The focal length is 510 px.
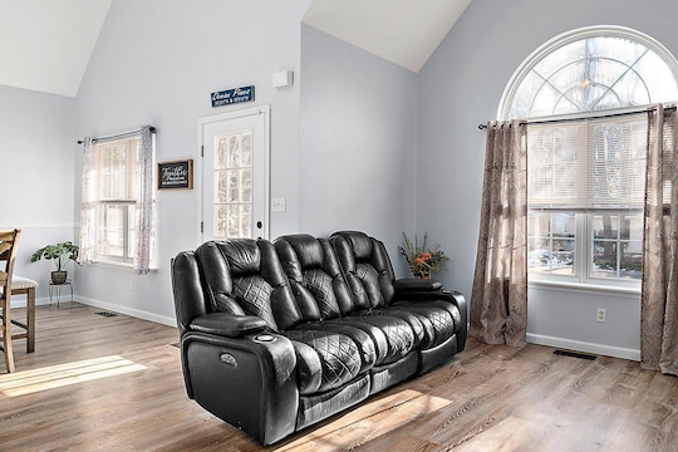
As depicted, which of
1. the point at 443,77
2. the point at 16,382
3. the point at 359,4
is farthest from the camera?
the point at 443,77

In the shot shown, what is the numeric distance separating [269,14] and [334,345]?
2.92 meters

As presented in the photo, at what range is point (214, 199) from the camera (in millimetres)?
4893

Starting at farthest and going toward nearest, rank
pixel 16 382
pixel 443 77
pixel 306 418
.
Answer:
pixel 443 77, pixel 16 382, pixel 306 418

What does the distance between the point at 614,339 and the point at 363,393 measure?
7.84 feet

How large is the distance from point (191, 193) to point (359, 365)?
2.90 metres

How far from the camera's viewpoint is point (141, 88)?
5.65 m

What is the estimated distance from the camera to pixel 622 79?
13.7ft

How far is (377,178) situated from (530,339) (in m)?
2.05

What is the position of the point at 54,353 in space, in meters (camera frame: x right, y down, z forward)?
(-2.34, 1.05, 4.31)

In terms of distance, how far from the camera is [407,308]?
388 centimetres

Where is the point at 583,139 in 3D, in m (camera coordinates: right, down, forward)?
(2.11, -0.74, 4.34)

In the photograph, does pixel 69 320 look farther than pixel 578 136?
Yes

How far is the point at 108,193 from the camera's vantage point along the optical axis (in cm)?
620

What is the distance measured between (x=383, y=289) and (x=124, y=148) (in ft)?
11.9

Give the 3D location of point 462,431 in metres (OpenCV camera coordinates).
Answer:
(0.67, 1.11, 2.77)

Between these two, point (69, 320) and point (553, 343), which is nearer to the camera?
point (553, 343)

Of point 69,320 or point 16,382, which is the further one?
point 69,320

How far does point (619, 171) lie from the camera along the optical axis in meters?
4.18

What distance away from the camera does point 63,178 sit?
21.9ft

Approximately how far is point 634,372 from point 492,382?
1153mm

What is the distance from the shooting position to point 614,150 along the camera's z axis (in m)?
4.20

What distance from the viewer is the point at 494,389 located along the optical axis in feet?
11.2
